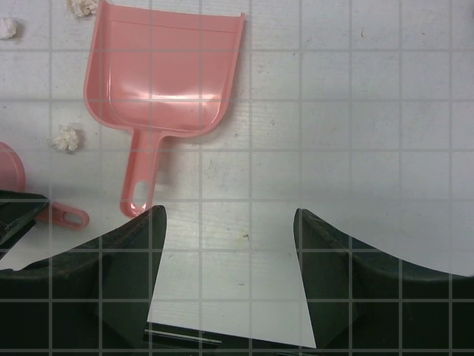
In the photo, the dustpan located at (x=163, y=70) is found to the left of the gripper.
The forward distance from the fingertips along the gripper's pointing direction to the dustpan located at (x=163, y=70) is 189 millimetres.
